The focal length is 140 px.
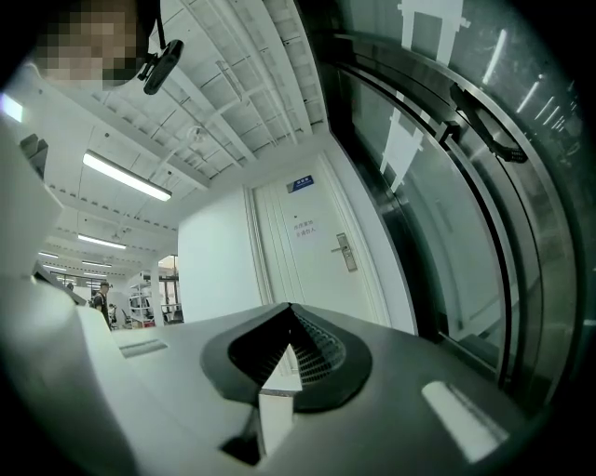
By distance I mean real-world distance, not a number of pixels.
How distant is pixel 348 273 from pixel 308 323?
44.46 inches

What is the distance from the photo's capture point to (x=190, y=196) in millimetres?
2128

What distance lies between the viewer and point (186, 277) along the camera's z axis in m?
1.715

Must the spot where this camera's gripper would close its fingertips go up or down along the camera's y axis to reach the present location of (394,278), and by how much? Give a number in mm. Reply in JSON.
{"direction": "down", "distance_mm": 289}

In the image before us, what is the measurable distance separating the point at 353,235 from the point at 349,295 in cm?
49.2

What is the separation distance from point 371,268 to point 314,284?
489 mm

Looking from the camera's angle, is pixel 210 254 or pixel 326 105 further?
pixel 210 254

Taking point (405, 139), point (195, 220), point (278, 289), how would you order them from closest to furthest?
point (405, 139) → point (278, 289) → point (195, 220)

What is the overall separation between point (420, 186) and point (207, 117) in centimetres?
193.9

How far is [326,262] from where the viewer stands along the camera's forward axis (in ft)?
3.867

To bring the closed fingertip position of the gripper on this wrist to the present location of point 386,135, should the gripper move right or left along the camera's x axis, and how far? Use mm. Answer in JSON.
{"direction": "right", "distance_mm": 578}

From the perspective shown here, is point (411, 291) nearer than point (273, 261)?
Yes

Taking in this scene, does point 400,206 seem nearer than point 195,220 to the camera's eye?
Yes

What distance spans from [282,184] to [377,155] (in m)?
0.983

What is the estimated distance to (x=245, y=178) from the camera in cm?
169.4

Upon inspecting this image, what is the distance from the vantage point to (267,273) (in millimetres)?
1333

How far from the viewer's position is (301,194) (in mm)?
1400

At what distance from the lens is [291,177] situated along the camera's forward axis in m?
1.493

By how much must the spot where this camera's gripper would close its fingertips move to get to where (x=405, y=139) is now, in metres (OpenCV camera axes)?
(0.576, -0.548, 0.434)

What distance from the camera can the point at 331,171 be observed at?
51.00 inches

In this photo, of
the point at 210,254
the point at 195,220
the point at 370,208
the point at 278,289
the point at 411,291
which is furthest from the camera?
the point at 195,220

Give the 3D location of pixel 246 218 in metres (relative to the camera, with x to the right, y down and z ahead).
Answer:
(-0.564, -0.172, 1.511)

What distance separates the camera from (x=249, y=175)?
1.687 meters

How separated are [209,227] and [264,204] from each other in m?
0.864

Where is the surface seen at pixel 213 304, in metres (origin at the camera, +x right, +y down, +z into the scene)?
(-0.998, 0.846, 1.440)

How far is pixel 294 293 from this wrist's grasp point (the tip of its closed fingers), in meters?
1.205

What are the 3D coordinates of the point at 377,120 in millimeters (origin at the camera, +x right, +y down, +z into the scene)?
(529, -748, 691)
